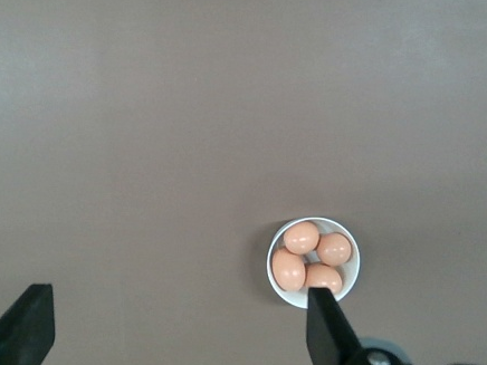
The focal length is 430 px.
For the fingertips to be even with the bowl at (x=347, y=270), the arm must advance 0.370 m.
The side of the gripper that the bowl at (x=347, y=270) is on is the right.
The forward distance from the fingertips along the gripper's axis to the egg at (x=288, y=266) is 0.362 m.
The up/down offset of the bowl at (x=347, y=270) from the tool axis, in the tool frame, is 0.153 m down.
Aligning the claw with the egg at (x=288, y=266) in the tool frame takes 0.109 m right and 0.142 m down.
